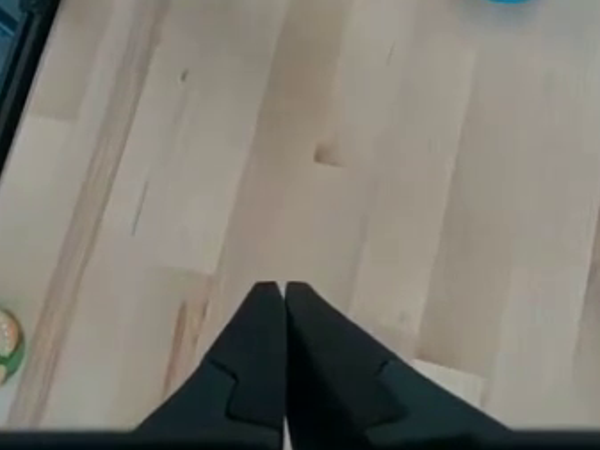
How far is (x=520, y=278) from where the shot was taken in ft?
1.29

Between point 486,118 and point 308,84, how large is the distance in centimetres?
12.6

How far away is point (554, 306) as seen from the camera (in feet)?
1.28

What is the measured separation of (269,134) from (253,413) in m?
0.37

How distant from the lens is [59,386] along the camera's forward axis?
0.39 m

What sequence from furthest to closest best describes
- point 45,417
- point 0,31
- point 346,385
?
point 0,31
point 45,417
point 346,385

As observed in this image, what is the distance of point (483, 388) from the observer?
38.2 cm

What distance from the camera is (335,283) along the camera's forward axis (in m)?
0.40

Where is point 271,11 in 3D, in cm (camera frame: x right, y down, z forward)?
(-2.3, -16.4, 44.2)

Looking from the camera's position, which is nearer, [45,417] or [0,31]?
[45,417]

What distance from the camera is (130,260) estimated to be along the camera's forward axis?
1.344ft

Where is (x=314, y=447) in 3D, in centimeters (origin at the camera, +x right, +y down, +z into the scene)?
(0.2, 3.2, 8.5)

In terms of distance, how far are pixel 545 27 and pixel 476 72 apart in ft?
0.19

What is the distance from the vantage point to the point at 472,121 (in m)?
0.42

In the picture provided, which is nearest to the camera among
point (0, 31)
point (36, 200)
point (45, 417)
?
point (45, 417)

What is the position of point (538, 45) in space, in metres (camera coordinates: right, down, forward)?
(0.165, -0.126, 0.425)

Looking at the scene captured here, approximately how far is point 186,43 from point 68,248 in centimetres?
18.2

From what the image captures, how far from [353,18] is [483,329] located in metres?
0.24

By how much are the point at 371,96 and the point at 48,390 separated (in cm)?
31.3

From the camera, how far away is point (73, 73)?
1.449ft

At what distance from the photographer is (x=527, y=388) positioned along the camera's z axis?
15.00 inches

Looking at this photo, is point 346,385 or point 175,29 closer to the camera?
point 346,385

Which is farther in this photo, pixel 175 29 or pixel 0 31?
pixel 0 31
